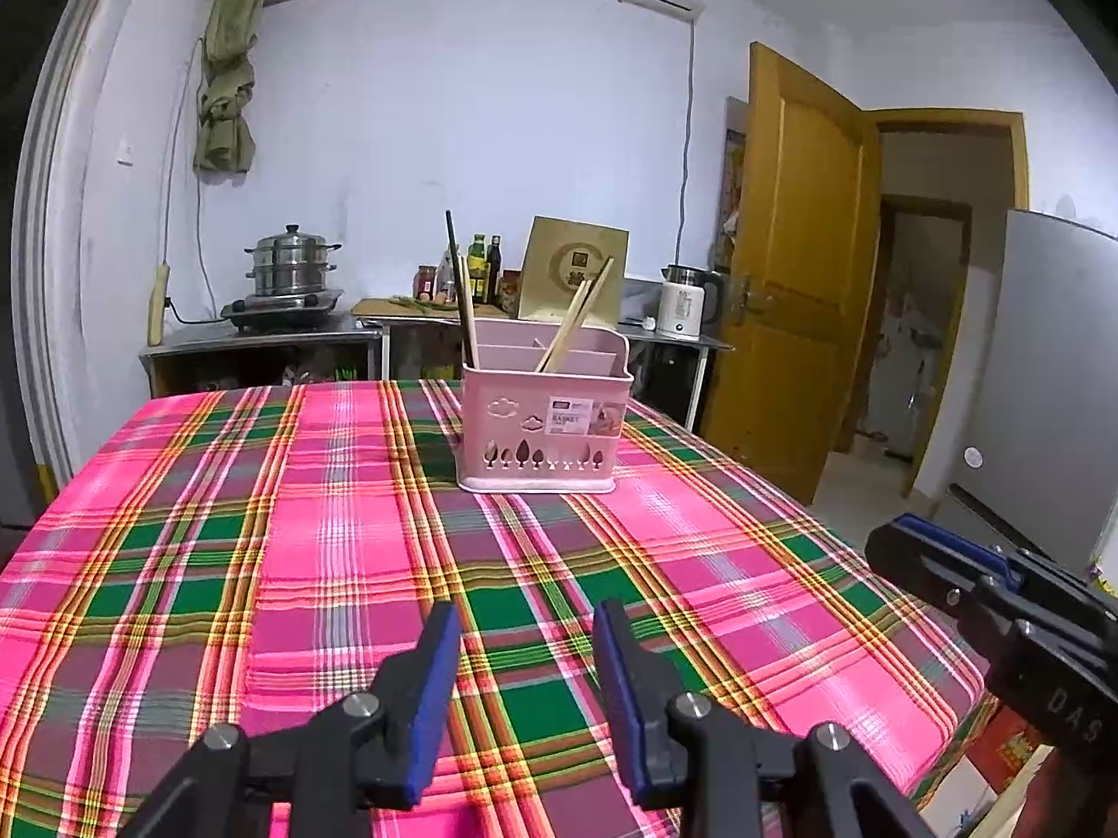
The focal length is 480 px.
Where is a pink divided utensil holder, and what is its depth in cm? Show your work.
Location: (532, 432)
Endpoints: (462, 403), (623, 416)
Apparent span = √((623 - 462)² + (416 - 403)²) = 162 px
Real span ≈ 14.0 cm
Distance from the camera = focal length × real span / apparent span = 480 × 14.0 / 162 = 41.5 cm
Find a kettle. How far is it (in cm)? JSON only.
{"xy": [683, 295], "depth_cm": 132.7}
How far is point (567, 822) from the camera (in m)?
0.17
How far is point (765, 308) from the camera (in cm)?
148.0
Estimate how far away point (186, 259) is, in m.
1.12
